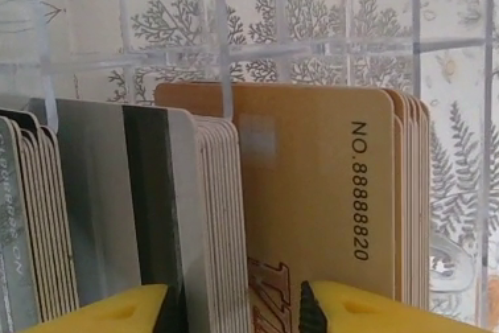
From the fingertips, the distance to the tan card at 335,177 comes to one inch.
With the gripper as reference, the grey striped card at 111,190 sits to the left.
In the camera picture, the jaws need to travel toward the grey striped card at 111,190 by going up.
